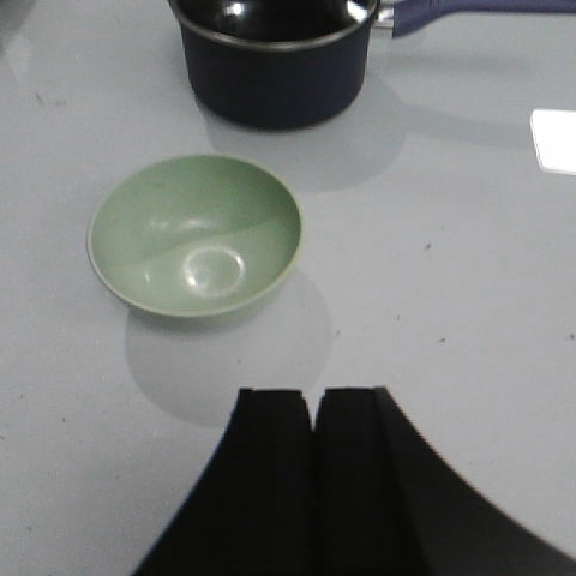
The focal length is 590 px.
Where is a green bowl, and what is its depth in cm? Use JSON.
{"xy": [195, 237], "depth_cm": 44.5}
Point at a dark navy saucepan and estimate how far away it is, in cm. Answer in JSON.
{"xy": [270, 63], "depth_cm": 44.9}
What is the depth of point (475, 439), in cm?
35.9
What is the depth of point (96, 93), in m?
0.53
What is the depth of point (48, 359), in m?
0.38
